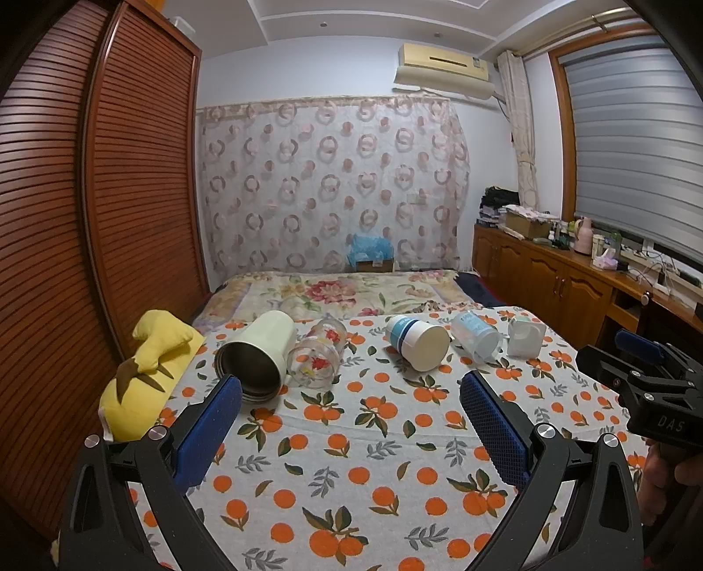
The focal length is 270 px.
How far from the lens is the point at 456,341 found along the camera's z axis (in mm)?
440

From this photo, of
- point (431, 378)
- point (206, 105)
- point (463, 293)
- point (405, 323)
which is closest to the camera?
point (431, 378)

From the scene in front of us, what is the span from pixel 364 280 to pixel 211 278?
1553 millimetres

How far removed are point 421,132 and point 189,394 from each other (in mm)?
2357

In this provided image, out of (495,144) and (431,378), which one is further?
(495,144)

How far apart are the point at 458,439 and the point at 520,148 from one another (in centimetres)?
239.2

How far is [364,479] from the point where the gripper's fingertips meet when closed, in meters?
0.168

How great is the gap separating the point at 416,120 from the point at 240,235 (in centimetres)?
180.3

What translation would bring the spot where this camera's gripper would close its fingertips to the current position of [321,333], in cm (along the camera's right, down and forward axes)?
(-4.0, 1.3, 24.0)

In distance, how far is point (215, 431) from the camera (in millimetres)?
81

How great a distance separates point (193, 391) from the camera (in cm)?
32.6

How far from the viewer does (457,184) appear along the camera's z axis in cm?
208.4

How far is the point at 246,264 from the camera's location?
2253mm

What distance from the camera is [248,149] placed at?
1883 mm

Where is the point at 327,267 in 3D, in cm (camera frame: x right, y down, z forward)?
(-20.5, -26.6, 233.0)

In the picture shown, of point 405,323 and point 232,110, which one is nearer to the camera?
point 405,323

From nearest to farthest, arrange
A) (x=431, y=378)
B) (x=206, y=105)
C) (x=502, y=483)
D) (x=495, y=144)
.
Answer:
(x=502, y=483), (x=431, y=378), (x=206, y=105), (x=495, y=144)

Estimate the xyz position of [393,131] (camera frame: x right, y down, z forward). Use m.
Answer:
(0.350, -1.382, 1.914)

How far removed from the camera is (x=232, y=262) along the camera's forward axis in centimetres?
223.6

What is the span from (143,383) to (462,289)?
1.458 m

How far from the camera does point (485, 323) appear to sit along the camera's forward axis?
38.3 centimetres

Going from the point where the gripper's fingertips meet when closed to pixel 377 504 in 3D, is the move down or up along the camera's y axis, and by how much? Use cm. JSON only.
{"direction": "down", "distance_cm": 15.3}

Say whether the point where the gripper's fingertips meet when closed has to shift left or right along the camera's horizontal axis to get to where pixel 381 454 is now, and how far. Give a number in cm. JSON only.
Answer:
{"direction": "right", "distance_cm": 3.2}

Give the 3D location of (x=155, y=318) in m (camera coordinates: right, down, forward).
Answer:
(-0.500, 0.051, 0.557)

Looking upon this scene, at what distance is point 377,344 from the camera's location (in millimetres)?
445

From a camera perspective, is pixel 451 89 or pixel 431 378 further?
pixel 451 89
